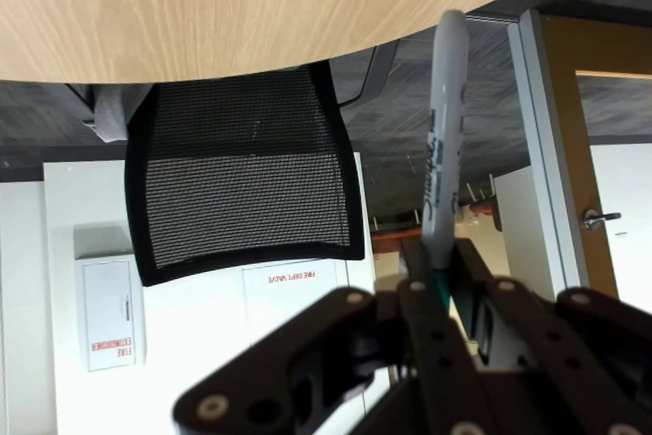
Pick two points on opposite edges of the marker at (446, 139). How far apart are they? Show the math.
True span ≈ 1.1 cm
Edge pixels: (428, 138), (462, 141)
Span in pixels = sqrt((462 - 428)^2 + (141 - 138)^2) = 34 px
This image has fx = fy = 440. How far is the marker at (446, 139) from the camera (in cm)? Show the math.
Depth = focal length * true span / span in pixels = 440 * 1.1 / 34 = 14.2 cm
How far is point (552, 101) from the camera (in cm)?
186.1
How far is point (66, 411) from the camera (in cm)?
245.8
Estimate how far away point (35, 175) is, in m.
2.676
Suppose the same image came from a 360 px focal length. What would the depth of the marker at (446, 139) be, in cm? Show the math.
Depth = focal length * true span / span in pixels = 360 * 1.1 / 34 = 11.6 cm
